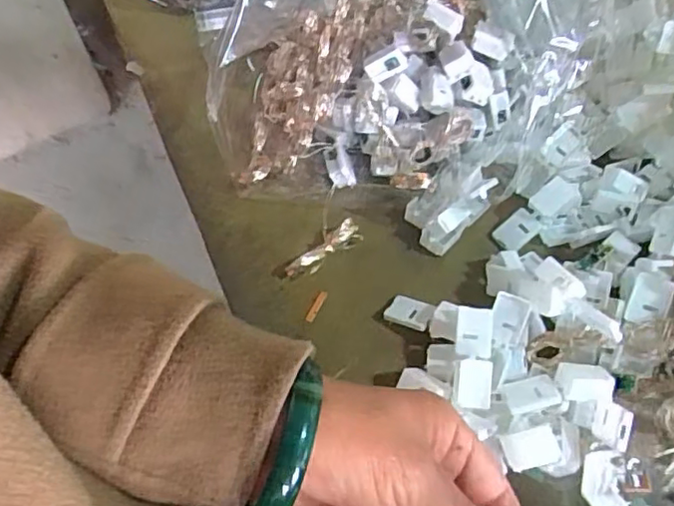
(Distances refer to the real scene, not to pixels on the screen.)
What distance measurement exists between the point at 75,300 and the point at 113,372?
0.035 m

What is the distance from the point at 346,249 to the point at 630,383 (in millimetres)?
174

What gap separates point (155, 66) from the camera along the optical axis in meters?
0.473

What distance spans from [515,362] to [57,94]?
1.117 metres

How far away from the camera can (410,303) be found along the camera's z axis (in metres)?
0.369

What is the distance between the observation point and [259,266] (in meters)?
0.388

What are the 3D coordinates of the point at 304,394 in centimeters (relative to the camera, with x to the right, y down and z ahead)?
(-1.3, 5.5, 24.1)

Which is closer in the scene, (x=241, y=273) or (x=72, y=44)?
(x=241, y=273)

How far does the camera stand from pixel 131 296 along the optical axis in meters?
0.260

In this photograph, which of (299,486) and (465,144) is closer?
(299,486)

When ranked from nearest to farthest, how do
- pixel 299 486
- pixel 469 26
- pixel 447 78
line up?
pixel 299 486 < pixel 447 78 < pixel 469 26

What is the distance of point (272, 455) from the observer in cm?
24.3

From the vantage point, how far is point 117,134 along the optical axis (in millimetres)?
1304

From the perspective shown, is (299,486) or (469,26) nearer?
(299,486)

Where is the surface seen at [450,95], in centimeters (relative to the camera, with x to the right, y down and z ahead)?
(7.1, -9.9, 39.4)

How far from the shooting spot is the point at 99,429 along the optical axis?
0.243 m

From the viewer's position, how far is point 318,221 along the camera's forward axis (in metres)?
0.402

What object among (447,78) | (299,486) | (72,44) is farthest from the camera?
(72,44)

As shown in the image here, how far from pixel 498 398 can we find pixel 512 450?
0.115 feet

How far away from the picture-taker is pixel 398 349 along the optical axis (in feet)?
1.208

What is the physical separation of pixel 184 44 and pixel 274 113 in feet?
0.334

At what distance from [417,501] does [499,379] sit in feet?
0.382

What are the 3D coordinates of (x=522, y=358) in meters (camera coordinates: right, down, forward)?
(0.102, 0.058, 0.345)
